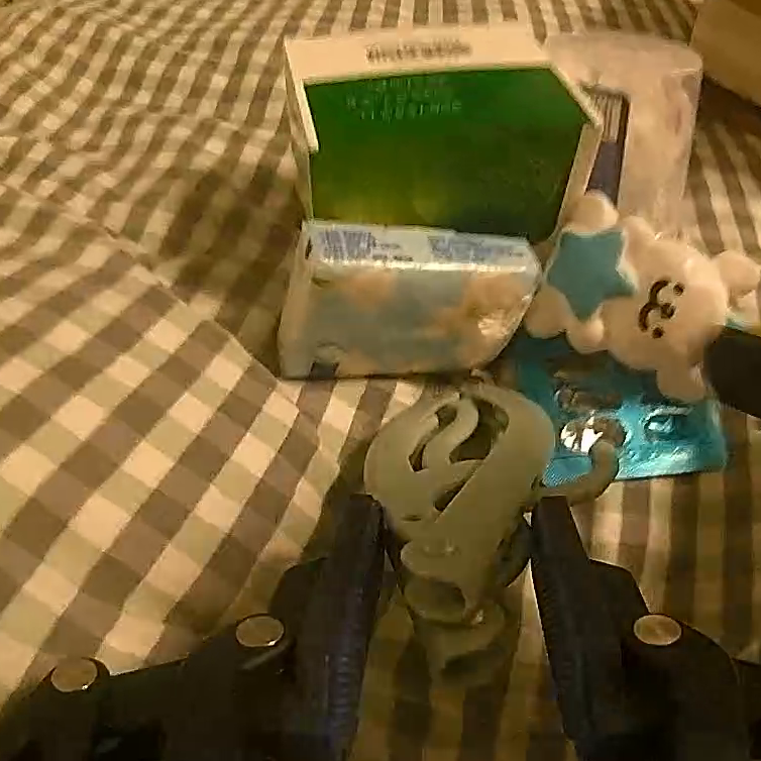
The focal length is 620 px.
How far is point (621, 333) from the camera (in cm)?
18.9
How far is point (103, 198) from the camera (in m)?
0.216
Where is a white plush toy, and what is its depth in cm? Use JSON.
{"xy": [639, 292], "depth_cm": 18.5}
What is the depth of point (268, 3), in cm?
34.4
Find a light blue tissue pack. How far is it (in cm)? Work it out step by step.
Location: (409, 297)
Edge pixels: (284, 297), (524, 315)
Apparent size = sqrt((524 - 284)^2 + (315 - 297)^2) = 241 px
True size ≈ 7.1 cm
Depth = focal length * true size / apparent size = 620 * 7.1 / 241 = 18.3 cm
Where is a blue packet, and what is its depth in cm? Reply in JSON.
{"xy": [639, 433], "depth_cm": 19.7}
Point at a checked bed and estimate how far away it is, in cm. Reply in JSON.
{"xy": [1, 375], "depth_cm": 11.4}
